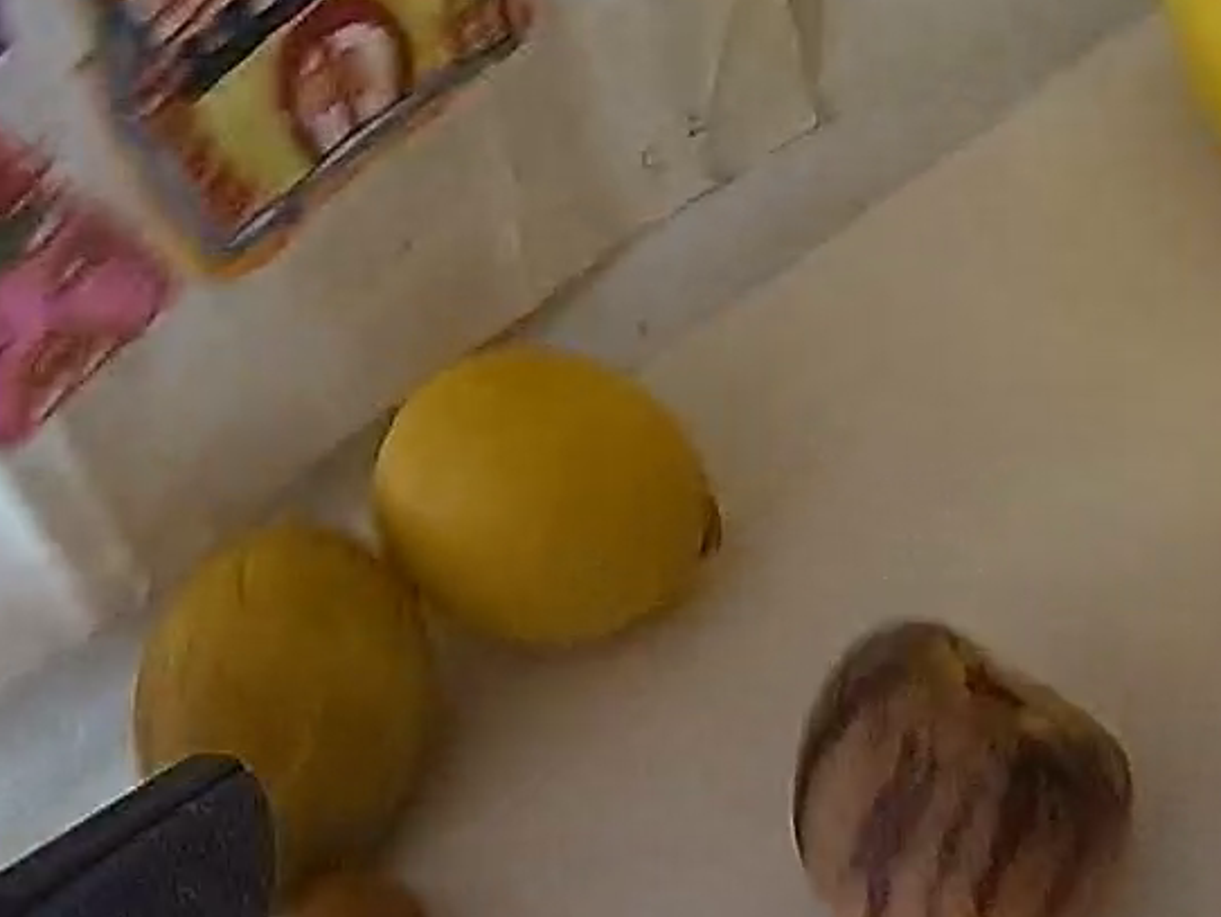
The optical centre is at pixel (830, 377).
1. Can you work out the 3D position of the lemon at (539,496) relative to the camera? Please use x right, y down, z forward and give the numbers in cm.
(-4.8, 2.3, 29.1)
